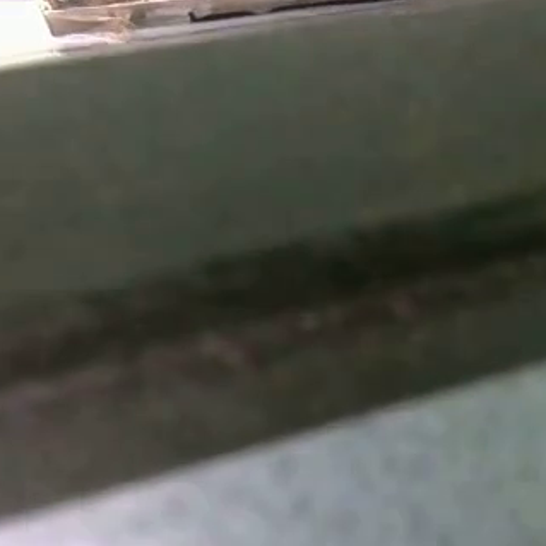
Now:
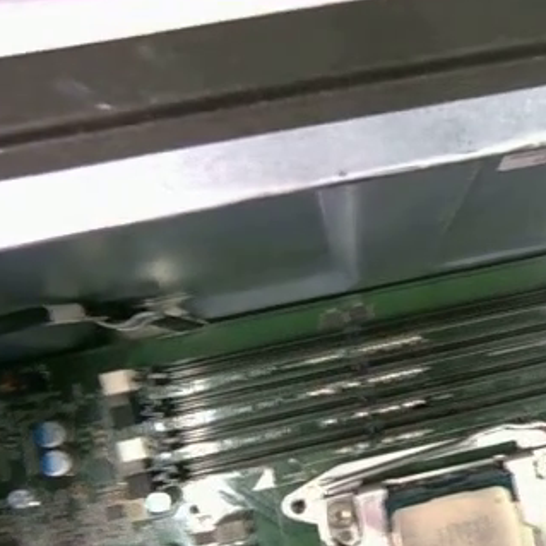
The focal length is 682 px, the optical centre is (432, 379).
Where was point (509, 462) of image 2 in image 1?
out of view
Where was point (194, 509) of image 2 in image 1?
out of view
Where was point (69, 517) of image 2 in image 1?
out of view
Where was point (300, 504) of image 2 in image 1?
out of view
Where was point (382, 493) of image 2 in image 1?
out of view
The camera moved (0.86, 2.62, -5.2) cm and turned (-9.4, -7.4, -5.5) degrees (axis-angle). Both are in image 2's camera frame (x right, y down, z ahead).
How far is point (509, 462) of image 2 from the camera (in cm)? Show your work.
Match in image 1: out of view, so can't triangulate
Depth ≈ 21.9 cm
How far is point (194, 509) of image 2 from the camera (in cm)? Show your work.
Match in image 1: out of view, so can't triangulate
Depth ≈ 21.4 cm
